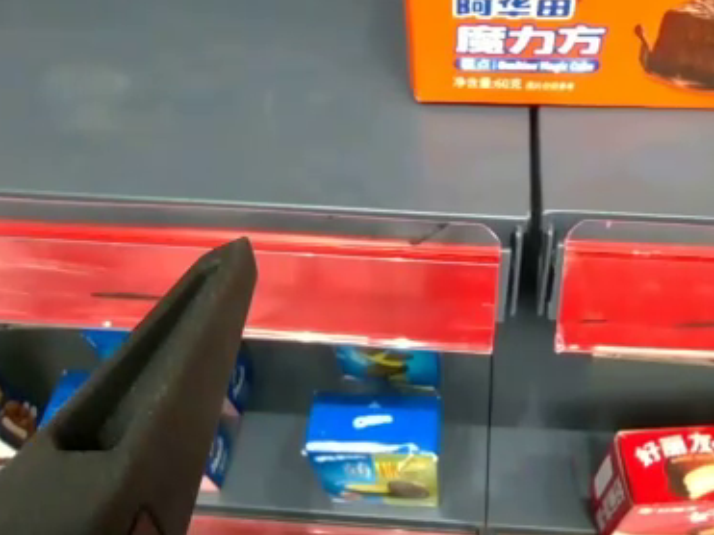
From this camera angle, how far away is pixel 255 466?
0.592 meters

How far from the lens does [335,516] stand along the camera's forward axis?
560 millimetres

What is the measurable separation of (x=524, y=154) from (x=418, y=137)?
0.039 meters

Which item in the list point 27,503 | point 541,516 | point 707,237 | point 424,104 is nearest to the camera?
point 27,503

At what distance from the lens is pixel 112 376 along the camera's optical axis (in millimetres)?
91

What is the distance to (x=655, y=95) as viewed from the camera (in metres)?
0.216

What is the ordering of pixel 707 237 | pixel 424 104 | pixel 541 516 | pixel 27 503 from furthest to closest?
pixel 541 516 > pixel 424 104 > pixel 707 237 > pixel 27 503

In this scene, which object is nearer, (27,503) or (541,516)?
(27,503)

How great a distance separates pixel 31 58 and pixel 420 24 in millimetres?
169

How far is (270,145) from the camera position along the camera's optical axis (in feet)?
0.776

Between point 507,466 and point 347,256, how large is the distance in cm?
41.5

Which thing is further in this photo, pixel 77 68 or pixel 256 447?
pixel 256 447

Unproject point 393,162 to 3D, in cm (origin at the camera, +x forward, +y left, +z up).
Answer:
(22.4, -1.4, 3.7)

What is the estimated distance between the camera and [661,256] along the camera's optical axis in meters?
0.190

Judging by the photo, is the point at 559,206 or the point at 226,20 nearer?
the point at 559,206

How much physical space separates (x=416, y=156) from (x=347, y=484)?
36.9 centimetres

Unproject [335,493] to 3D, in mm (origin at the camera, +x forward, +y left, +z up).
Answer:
(540, 16, -193)

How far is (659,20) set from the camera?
19.4 cm

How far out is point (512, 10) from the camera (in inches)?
7.94

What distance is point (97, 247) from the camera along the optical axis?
0.228m

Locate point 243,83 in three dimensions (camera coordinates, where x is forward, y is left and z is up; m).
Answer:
(0.259, 0.043, 0.073)

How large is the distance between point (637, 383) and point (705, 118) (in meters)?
0.417

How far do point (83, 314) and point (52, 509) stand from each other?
185 mm
